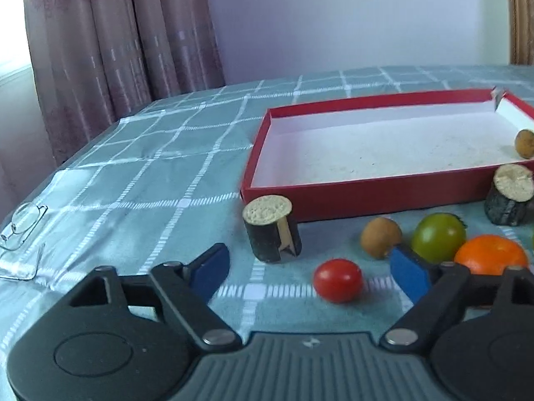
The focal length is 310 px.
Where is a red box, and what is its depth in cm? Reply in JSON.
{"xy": [353, 196], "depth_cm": 21.8}
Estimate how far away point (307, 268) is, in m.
0.19
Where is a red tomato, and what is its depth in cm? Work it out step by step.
Pixel: (337, 281)
Opposite edges: (312, 281), (364, 281)
Size in the image = 364 - 312 = 52 px
Physical size ~ 2.9 cm
Distance from the camera = focal length * physical size / size in the image = 310 * 2.9 / 52 = 17.3 cm
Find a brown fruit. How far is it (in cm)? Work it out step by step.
Pixel: (380, 237)
Opposite edges: (365, 252), (394, 222)
Size in the image = sqrt((394 - 365)**2 + (252 - 222)**2) = 42 px
Physical size ~ 2.6 cm
Distance from the camera = focal length * physical size / size in the image = 310 * 2.6 / 42 = 19.2 cm
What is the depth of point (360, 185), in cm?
21.2
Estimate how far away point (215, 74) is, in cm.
133.0
